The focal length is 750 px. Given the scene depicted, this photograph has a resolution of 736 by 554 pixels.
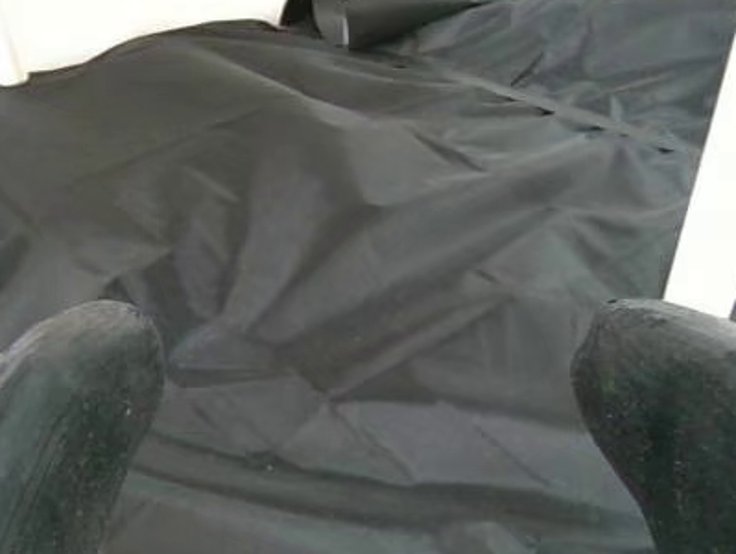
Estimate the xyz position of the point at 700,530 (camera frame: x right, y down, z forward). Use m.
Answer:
(0.032, 0.025, 0.076)

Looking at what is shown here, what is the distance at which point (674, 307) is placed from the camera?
0.091 metres

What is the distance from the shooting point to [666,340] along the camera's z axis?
0.084 meters

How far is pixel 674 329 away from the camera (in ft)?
0.277

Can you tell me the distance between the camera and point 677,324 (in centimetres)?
8.5

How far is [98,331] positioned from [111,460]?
0.049 feet

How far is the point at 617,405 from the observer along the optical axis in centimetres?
9.3

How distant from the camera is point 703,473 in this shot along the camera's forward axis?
7.6 centimetres

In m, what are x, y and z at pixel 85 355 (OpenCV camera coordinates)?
(-0.030, 0.008, 0.078)

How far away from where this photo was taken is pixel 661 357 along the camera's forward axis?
0.276 ft

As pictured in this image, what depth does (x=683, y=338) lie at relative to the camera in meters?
0.082

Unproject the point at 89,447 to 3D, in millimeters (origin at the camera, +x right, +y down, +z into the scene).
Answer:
(-28, 17, 73)

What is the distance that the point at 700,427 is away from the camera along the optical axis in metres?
0.076
